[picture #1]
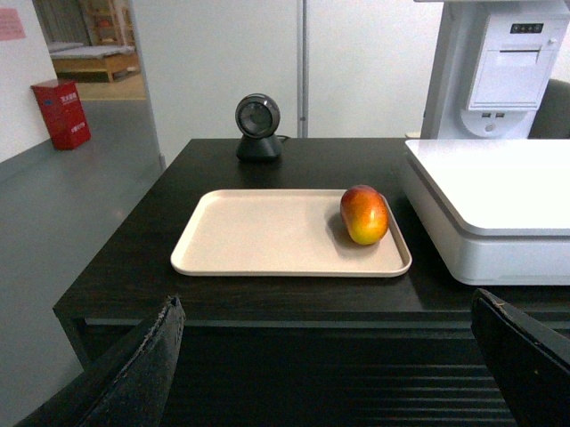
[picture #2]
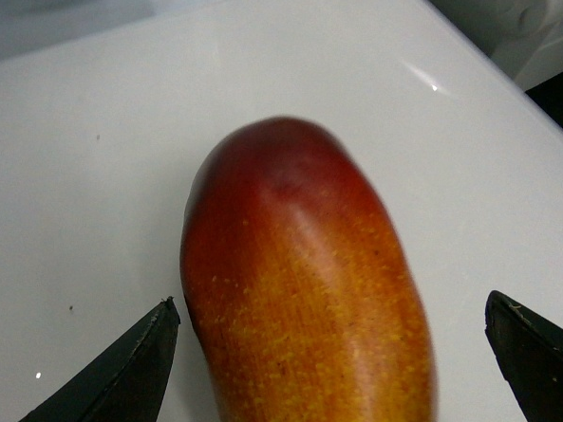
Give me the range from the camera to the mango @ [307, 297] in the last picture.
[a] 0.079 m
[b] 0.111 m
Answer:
a
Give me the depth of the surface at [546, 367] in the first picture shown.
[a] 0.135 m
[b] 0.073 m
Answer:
b
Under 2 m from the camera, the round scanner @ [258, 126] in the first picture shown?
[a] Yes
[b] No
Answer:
a
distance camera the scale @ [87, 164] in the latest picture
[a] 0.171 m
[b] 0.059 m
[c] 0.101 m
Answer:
a
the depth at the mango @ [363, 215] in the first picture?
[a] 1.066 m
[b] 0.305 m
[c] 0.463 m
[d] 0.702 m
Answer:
c
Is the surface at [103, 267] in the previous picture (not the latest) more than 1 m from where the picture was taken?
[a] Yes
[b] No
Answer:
b
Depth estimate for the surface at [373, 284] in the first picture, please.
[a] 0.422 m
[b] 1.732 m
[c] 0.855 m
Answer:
a
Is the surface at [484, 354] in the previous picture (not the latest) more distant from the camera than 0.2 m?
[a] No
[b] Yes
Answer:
a
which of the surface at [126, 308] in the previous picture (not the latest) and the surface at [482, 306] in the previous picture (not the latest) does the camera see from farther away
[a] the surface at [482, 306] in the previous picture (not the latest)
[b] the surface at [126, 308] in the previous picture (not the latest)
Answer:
b
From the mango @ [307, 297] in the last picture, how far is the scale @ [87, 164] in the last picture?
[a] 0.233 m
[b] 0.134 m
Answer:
b
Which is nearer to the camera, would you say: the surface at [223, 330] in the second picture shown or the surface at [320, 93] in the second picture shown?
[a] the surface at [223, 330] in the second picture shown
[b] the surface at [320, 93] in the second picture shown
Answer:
a
